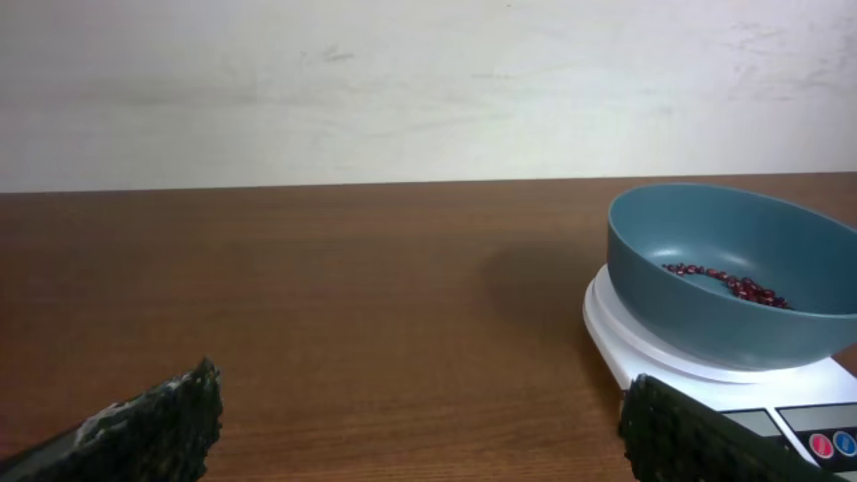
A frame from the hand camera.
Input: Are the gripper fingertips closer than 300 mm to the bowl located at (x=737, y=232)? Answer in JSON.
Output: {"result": false}
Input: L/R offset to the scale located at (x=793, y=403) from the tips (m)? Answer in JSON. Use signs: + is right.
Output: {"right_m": 0.230}
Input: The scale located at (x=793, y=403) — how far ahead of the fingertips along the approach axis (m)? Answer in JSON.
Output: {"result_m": 0.128}
